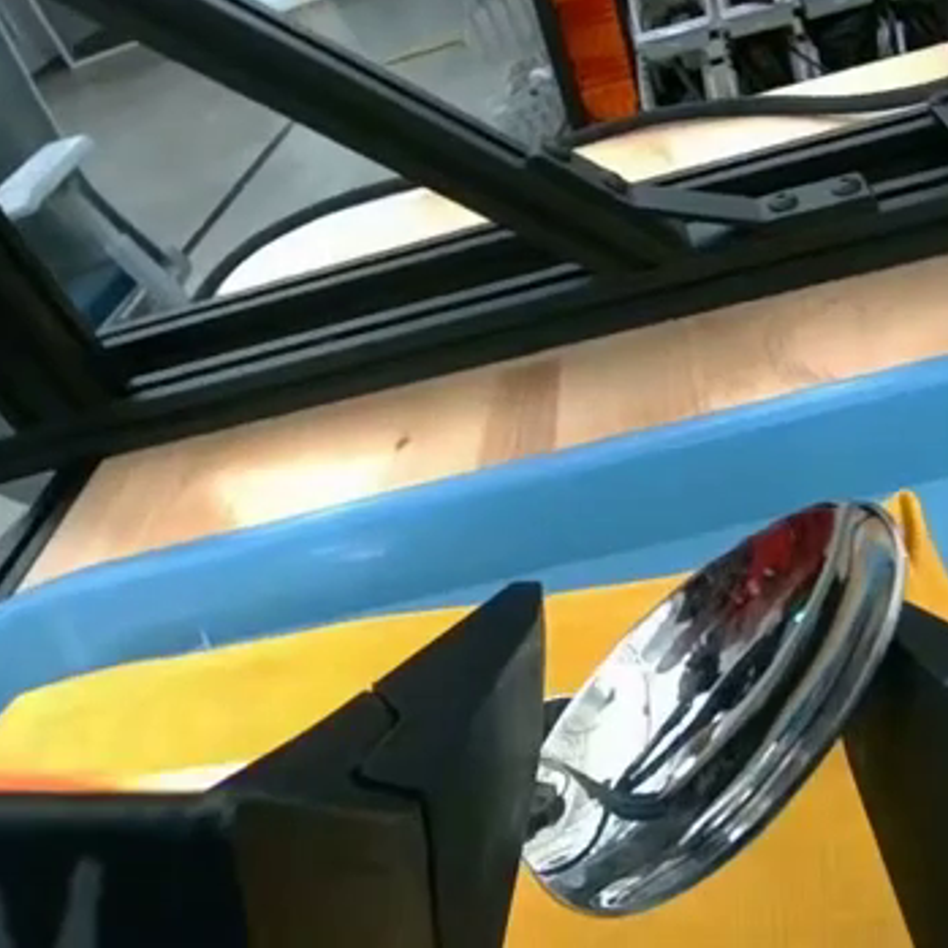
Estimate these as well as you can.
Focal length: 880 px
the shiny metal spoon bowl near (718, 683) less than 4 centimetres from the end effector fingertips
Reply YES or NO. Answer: YES
